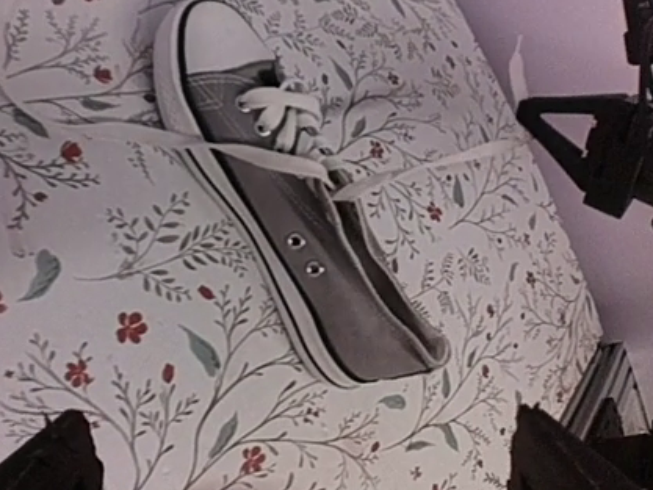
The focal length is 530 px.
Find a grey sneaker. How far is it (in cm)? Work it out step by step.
Position in the image: (357, 331)
Opposite edges: (182, 5), (385, 378)
Size in pixels = √((385 - 182)² + (378 - 5)²) = 425 px
Actual size ≈ 23.8 cm
Depth = focal length · actual size / size in pixels = 530 · 23.8 / 425 = 29.7 cm
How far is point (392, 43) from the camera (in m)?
0.498
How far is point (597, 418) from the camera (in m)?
0.507
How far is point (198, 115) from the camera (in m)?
0.281
